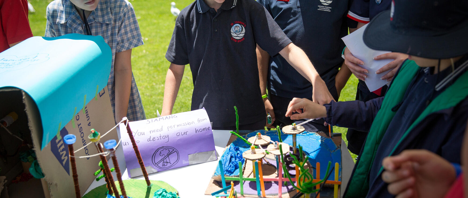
Query: What is the distance between the camera and the white string near (101, 136)? Round it.
Result: 1.1 meters
Query: What's the depth to the blue painted cardboard near (308, 147)? Round it.
Result: 1.3 meters
